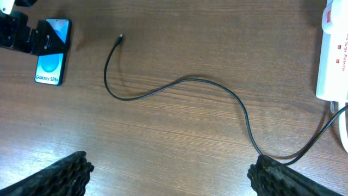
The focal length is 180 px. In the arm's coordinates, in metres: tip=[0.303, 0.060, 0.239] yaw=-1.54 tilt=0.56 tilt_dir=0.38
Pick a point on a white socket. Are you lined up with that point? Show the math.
White socket: at (332, 52)
Spot straight below the gripper: (200, 127)
Offset right in the picture ≈ 0.210 m
Offset up in the picture ≈ 0.126 m
Picture right, in the arm's axes = (cos(yaw), sin(yaw)) = (cos(-1.54), sin(-1.54)) = (0.031, -1.000)
Picture up, in the arm's axes = (-sin(yaw), cos(yaw)) = (1.000, 0.031)
Move = offset right × picture right + offset up × picture up = 0.210 × (0.031, -1.000) + 0.126 × (1.000, 0.031) = (0.133, -0.206) m
Target = tip + move = (0.303, 0.060) + (0.133, -0.206) = (0.436, -0.146) m
Length of the move = √(0.133² + (-0.206)²) = 0.245 m
Lined up (within 0.02 m)? 0.245 ≥ 0.02, so no
